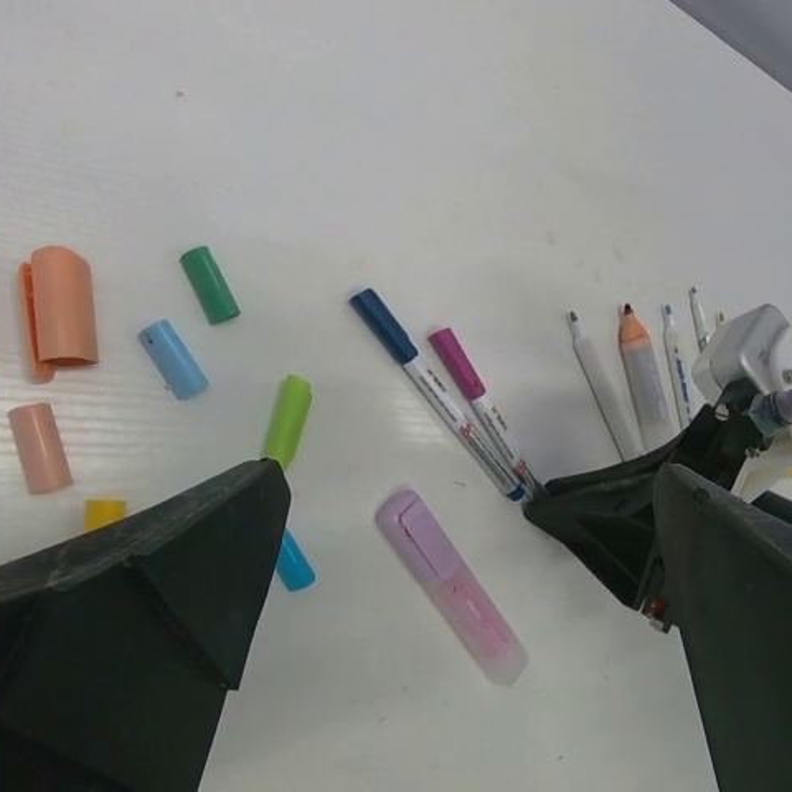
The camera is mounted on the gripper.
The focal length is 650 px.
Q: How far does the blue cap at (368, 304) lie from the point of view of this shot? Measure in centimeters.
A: 30.7 cm
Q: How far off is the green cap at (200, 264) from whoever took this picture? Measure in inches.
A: 10.3 in
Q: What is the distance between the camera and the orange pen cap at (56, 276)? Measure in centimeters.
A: 21.8 cm
